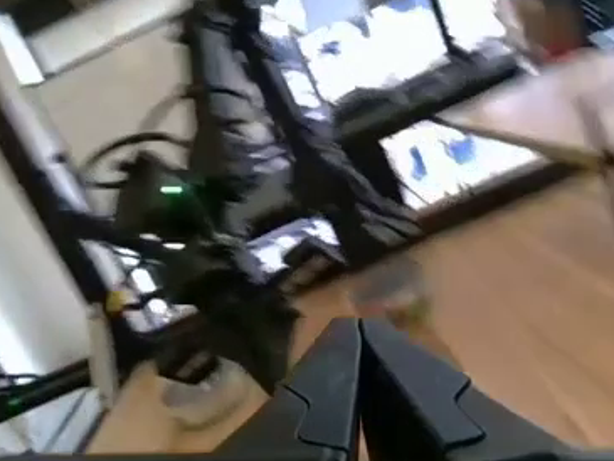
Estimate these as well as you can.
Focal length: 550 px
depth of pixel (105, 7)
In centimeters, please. 279.2 cm
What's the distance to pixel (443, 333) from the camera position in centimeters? 49.5 cm
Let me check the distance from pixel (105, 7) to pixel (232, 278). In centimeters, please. 279.1 cm
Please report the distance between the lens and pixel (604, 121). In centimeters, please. 36.5 cm
